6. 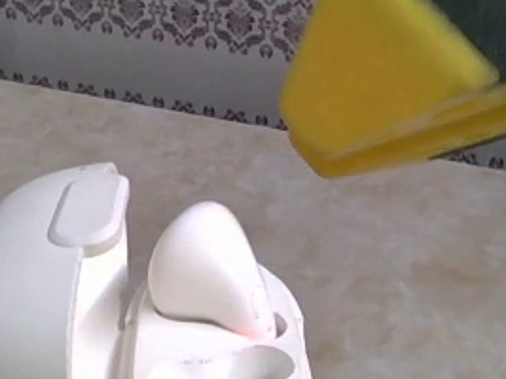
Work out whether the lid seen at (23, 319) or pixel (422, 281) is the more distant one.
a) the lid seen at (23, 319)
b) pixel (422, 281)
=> b
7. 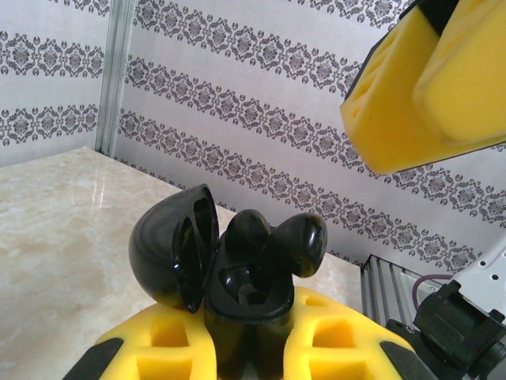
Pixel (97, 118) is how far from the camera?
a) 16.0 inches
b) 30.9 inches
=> b
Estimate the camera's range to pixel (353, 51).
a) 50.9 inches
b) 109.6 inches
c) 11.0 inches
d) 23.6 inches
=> d
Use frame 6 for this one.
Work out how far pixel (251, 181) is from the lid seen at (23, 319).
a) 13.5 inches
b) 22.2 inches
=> b
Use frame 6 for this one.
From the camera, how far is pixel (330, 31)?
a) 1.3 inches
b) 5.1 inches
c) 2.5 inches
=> b
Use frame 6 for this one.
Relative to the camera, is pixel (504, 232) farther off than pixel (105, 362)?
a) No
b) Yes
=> b
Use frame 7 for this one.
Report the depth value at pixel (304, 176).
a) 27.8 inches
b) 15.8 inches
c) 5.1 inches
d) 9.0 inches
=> a
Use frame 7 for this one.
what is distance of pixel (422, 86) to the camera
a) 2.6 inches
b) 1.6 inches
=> a
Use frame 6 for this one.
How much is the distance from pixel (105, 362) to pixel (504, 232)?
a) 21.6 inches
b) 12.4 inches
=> a
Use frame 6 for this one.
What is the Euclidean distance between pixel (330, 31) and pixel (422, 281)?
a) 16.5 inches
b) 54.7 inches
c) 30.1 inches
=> a
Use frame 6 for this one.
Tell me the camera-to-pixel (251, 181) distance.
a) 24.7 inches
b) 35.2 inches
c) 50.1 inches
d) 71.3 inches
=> a
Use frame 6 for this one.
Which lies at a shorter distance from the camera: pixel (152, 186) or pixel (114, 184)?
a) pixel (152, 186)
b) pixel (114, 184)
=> b
